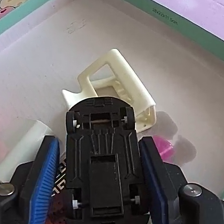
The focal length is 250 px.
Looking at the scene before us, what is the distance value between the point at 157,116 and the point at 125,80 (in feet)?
0.124

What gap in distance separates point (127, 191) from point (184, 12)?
7.14 inches

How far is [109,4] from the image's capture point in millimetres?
231

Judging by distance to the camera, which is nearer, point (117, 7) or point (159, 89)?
point (159, 89)

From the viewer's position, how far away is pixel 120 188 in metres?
0.100

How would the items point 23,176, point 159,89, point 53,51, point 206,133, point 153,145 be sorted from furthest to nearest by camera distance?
point 53,51 → point 159,89 → point 206,133 → point 153,145 → point 23,176

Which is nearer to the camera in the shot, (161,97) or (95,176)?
(95,176)

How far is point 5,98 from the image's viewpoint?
7.93 inches

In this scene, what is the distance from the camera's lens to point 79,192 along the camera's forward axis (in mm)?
105

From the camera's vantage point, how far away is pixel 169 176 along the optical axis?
0.303 feet

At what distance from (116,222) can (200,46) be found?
0.139m

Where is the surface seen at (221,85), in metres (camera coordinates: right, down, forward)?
(0.081, -0.017, 0.170)

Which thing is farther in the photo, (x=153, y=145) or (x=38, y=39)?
(x=38, y=39)

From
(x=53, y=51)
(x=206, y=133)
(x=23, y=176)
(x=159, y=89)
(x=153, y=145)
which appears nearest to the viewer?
(x=23, y=176)

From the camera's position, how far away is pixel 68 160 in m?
0.113

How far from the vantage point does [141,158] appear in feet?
0.363

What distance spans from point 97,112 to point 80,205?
4.9 cm

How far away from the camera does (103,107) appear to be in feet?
0.425

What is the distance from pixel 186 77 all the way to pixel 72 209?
0.127m

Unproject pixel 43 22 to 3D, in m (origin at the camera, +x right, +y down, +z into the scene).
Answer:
(-0.071, -0.092, 0.240)

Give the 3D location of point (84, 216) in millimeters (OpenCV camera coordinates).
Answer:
(-11, 44, 97)

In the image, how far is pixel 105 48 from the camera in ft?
0.682

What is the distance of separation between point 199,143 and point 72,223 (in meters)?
0.097
